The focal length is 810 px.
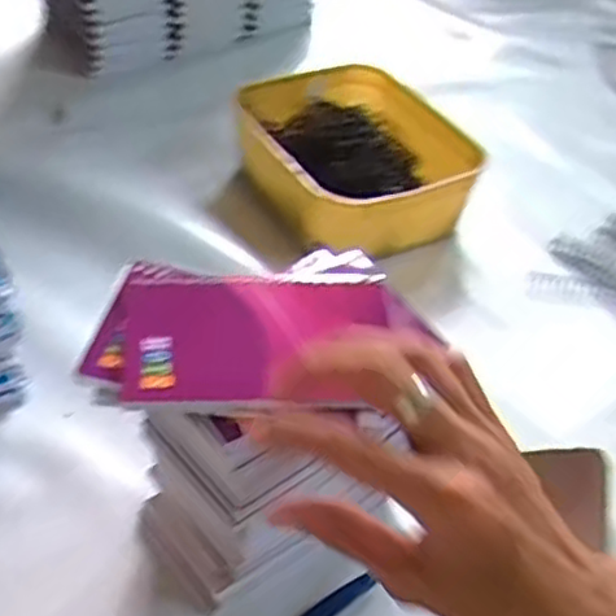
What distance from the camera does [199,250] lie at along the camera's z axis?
0.65 metres

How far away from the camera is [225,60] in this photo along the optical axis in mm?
944

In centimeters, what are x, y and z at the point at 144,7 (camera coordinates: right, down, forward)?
(-16.9, -30.5, 85.7)

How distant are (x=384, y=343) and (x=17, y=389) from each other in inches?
12.64

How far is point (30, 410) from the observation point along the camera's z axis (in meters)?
0.52

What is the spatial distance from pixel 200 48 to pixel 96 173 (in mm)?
272

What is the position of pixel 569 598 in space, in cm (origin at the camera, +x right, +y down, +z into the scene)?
(9.1, 10.2, 28.0)

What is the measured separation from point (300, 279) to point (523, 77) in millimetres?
629

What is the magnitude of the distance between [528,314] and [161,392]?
37.7 cm

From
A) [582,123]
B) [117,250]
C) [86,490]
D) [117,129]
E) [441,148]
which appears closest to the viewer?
[86,490]

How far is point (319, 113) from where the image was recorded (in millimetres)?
761

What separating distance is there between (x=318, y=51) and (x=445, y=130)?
1.673 feet

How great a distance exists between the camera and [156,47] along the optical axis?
89.0 centimetres

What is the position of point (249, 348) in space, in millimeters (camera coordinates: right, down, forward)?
(-27, 19, 376)

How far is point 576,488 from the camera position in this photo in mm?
482

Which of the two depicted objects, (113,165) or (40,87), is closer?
(113,165)

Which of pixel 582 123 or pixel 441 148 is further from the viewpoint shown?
pixel 582 123

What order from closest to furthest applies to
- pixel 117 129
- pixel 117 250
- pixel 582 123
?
pixel 117 250 < pixel 117 129 < pixel 582 123

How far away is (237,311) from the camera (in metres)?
0.39

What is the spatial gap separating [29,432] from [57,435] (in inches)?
0.75

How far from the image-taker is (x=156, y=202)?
69.2 centimetres

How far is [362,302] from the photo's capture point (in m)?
0.41
